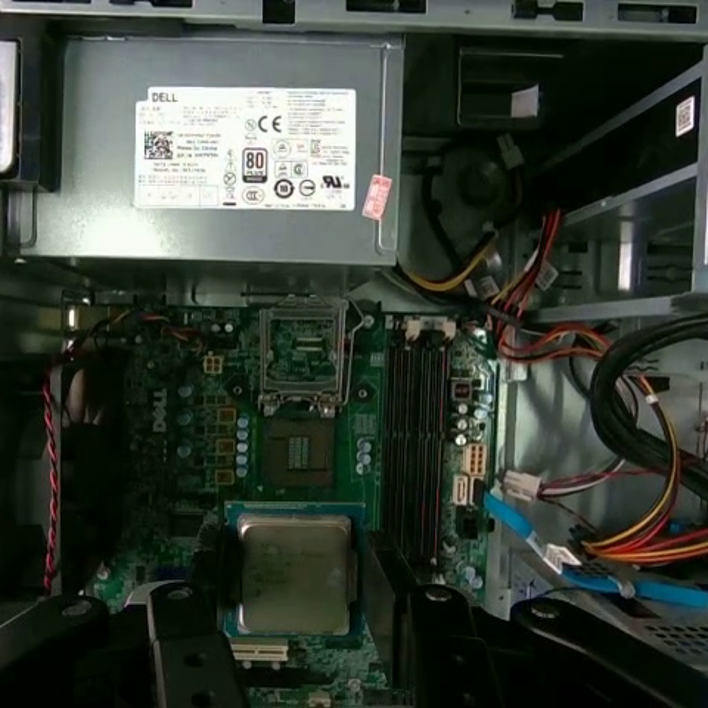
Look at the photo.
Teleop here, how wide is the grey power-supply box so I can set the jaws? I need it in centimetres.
About 7.9 cm

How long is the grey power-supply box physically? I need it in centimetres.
About 11.8 cm

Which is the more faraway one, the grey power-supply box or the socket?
The socket

